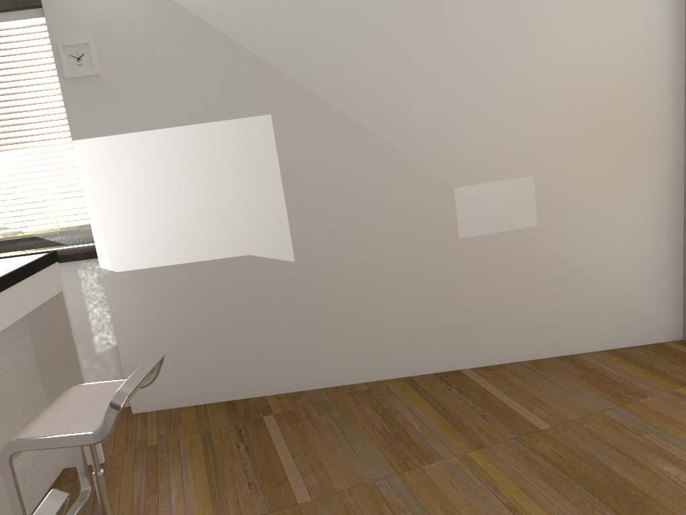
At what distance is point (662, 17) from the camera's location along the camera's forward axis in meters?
3.25

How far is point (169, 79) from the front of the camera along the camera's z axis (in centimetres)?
320

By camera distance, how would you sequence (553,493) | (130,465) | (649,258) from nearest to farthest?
(553,493) < (130,465) < (649,258)

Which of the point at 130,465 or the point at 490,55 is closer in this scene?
the point at 130,465

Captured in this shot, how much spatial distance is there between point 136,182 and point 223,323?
942mm

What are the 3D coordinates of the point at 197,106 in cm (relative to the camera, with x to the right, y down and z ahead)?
(-79, -82, 324)

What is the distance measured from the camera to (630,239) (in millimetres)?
3523

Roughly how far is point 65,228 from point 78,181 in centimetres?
1012

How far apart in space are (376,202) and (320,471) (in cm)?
149

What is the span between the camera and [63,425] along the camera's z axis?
1.89m

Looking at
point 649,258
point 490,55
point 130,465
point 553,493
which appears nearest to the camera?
point 553,493

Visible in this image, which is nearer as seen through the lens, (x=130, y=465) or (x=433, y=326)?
(x=130, y=465)

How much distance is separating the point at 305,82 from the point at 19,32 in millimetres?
1689

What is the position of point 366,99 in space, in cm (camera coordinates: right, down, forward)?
(13, -87, 327)

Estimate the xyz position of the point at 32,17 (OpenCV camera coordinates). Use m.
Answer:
(-1.76, -1.36, 3.36)

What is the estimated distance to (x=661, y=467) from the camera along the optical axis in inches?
98.3

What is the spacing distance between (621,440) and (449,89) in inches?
77.7

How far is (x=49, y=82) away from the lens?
346 cm

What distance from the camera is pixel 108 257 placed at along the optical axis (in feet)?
11.1

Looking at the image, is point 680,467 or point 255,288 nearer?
point 680,467

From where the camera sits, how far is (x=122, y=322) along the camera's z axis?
3.49 m

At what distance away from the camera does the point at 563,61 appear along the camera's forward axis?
3.28 meters

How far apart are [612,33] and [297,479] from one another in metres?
2.86
